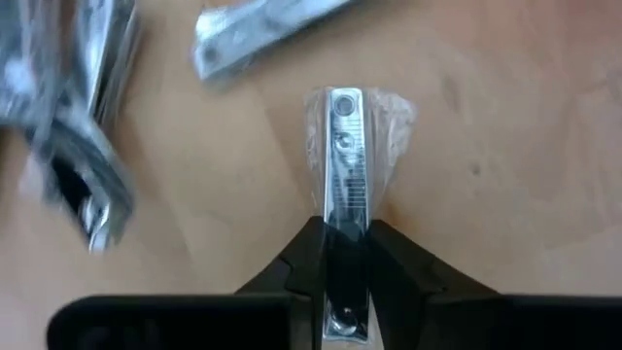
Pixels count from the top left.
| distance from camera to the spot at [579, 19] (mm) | 89 |
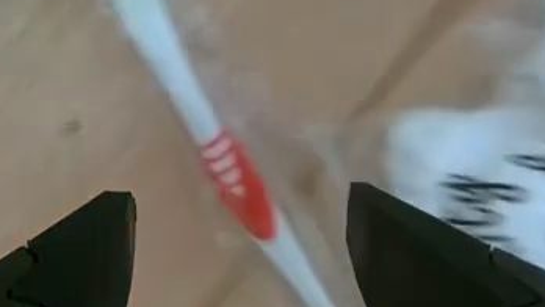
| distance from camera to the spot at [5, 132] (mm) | 140 |
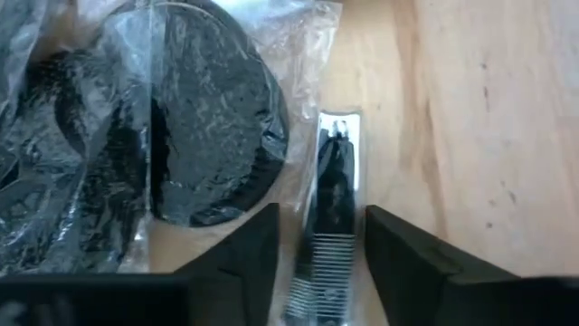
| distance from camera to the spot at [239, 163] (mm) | 96 |
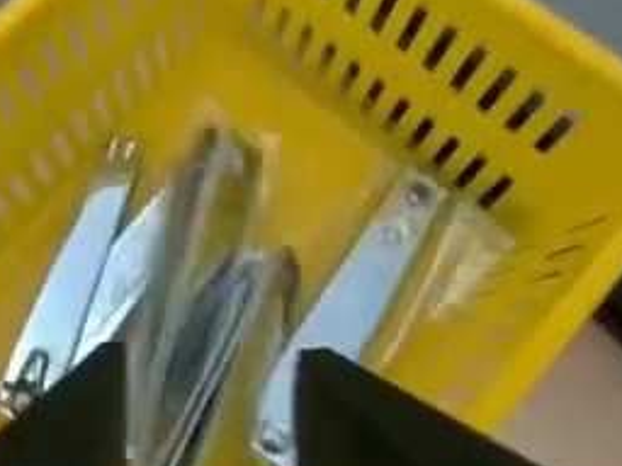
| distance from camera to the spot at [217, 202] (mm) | 184 |
